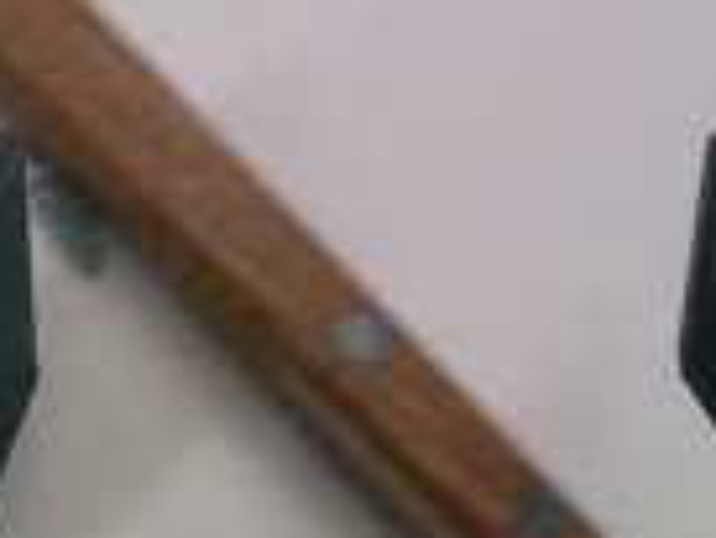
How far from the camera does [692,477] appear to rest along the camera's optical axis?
164mm

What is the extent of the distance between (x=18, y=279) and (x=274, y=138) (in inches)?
2.62

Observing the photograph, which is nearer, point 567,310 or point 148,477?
point 148,477

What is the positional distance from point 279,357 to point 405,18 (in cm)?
6.9

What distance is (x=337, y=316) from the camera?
12.8 centimetres

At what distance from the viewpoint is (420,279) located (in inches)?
6.09

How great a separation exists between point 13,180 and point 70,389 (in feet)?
0.13

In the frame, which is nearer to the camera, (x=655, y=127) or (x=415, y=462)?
(x=415, y=462)

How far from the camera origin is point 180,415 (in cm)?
13.0

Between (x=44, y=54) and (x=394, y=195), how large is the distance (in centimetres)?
5.3

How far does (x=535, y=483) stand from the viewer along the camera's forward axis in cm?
13.0

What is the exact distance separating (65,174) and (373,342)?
0.04 meters

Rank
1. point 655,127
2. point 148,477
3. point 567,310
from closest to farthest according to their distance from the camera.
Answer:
point 148,477 → point 567,310 → point 655,127

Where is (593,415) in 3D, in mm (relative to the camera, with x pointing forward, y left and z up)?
(160, -32, -20)

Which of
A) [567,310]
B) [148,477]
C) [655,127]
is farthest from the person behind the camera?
[655,127]

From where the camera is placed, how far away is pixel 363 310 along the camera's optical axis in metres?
0.13

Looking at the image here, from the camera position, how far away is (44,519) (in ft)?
0.39

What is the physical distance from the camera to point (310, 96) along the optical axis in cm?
15.8

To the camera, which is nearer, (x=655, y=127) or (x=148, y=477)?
(x=148, y=477)

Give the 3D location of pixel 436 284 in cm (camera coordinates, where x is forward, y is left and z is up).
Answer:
(15.6, -1.0, -0.2)

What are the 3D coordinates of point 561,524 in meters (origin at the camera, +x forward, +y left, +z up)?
(0.129, -0.022, -0.028)

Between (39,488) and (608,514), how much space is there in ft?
0.25

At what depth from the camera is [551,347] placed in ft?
0.53
